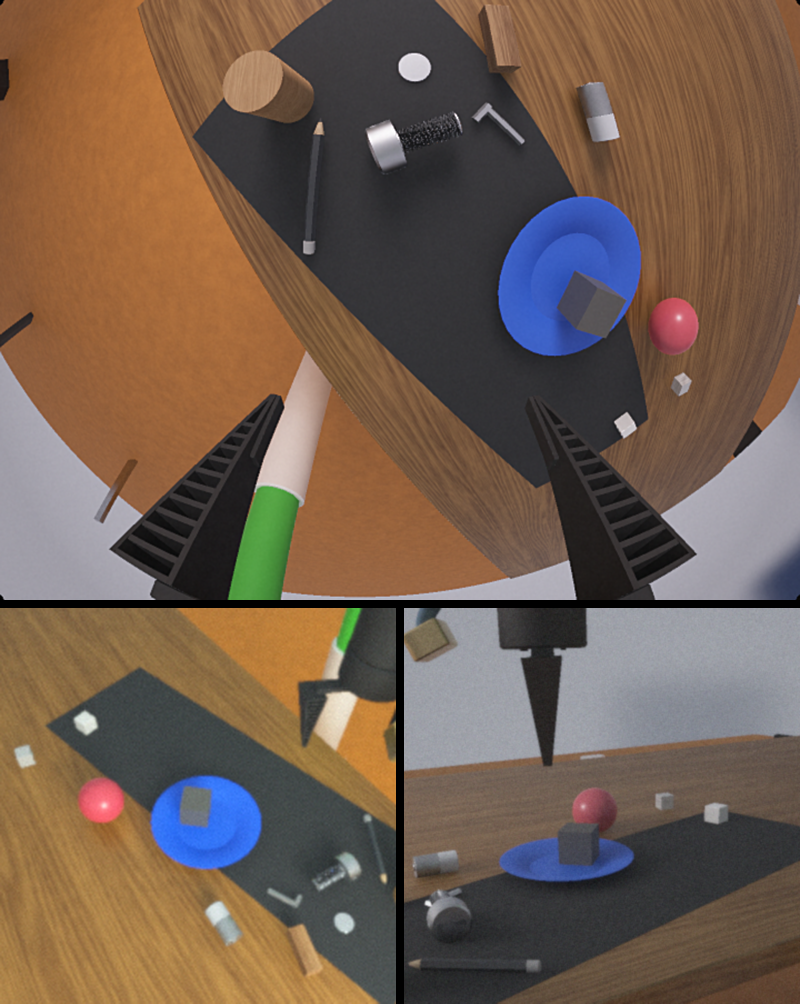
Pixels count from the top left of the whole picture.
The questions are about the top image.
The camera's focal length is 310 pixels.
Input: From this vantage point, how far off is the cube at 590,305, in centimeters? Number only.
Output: 23.0
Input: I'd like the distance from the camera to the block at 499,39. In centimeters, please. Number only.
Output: 16.3
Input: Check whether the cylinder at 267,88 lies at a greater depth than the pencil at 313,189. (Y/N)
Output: N
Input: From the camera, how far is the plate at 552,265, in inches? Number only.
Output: 10.3
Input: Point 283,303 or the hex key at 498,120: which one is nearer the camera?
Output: hex key at 498,120
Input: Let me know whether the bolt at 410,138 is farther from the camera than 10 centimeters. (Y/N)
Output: Y
